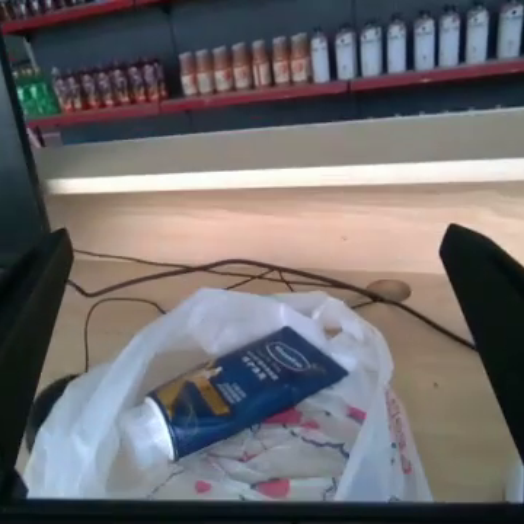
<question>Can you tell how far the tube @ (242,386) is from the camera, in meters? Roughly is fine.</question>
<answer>0.42</answer>
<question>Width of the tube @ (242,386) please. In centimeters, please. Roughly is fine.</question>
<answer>7</answer>
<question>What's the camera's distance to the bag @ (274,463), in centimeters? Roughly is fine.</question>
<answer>38</answer>
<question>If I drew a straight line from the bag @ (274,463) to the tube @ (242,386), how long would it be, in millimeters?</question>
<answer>68</answer>
